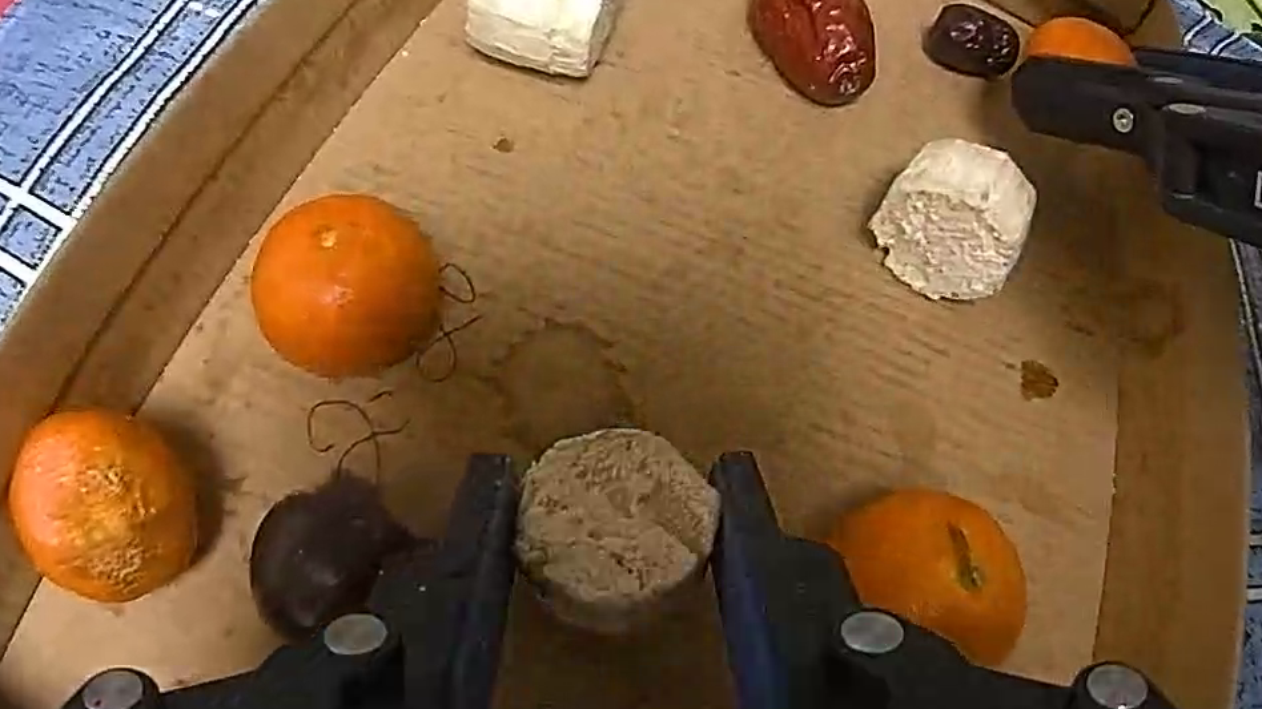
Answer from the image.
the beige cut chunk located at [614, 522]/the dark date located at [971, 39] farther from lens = the dark date
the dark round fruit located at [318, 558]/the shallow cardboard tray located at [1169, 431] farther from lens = the shallow cardboard tray
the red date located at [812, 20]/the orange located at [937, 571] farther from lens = the red date
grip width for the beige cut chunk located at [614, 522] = 2.7cm
